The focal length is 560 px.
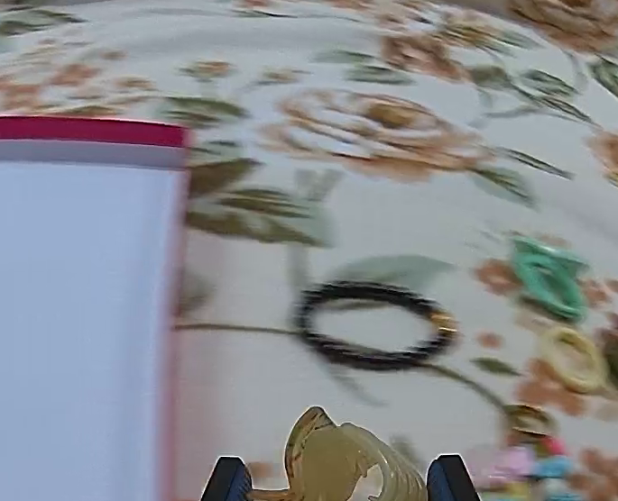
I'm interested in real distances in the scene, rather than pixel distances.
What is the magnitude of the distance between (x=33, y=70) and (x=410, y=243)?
1.054ft

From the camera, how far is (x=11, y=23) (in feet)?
1.40

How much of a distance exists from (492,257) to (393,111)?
0.15 m

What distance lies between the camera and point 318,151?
351 millimetres

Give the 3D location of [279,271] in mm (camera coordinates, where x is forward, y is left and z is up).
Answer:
(274, 15, -10)

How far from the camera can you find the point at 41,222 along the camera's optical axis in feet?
0.87

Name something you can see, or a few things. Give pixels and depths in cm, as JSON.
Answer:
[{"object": "red box", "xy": [164, 288], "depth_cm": 24.9}]

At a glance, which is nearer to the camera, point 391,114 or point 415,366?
point 415,366

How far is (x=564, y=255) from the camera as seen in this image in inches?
12.42

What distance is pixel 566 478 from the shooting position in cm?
19.6

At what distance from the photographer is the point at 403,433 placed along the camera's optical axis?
208 millimetres

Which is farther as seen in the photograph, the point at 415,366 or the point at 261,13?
the point at 261,13

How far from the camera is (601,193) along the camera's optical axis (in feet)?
1.26

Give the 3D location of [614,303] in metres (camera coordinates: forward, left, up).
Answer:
(0.293, -0.181, -0.027)

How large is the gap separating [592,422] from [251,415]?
0.510 ft

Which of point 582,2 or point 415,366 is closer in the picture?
point 415,366

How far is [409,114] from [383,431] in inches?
10.45

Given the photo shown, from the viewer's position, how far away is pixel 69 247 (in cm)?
25.7
